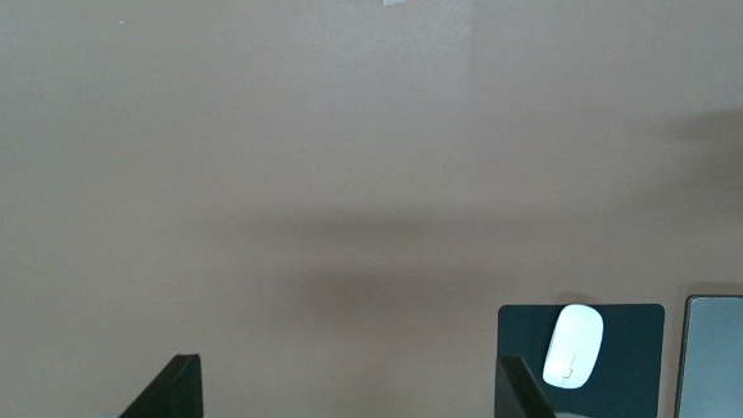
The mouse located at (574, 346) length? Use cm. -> 11.2 cm
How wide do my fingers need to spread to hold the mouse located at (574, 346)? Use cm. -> 6.1 cm
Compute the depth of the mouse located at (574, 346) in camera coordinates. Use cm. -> 61.1 cm
